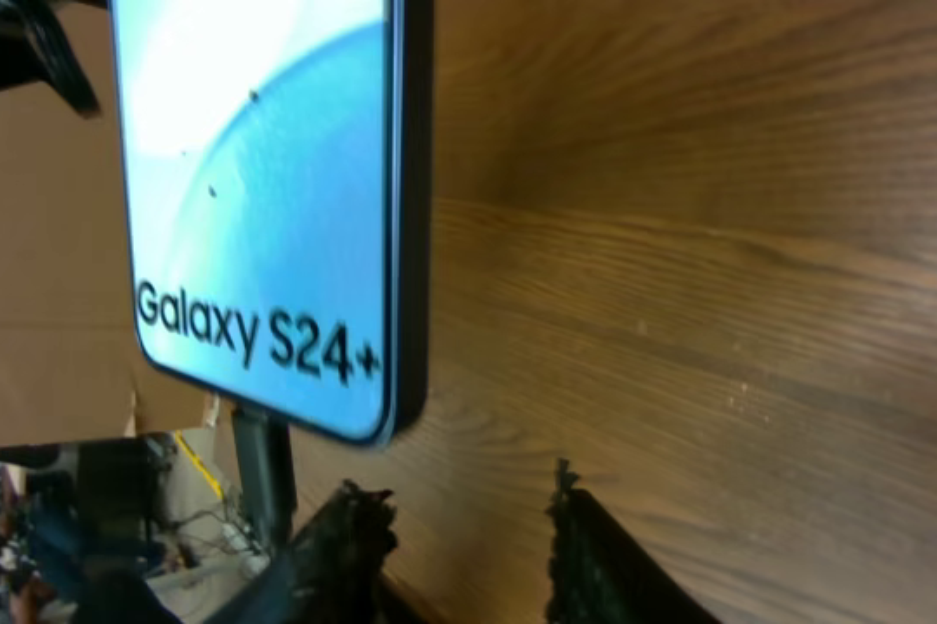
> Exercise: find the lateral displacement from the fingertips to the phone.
Estimate: 1.2 inches left.
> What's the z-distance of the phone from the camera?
Maybe 3.2 inches.
